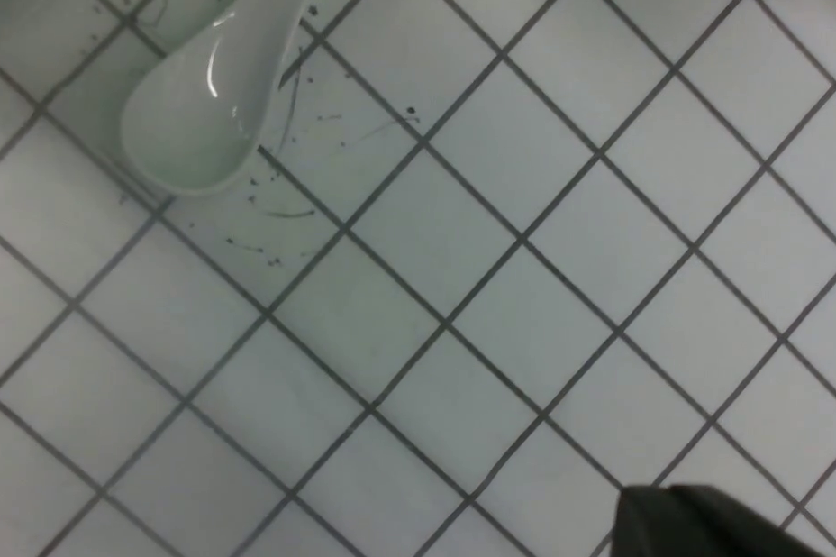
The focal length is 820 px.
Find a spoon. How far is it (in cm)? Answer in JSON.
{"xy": [195, 111], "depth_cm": 25.2}
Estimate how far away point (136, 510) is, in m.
0.270
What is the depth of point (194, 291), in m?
0.270
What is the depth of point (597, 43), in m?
0.287
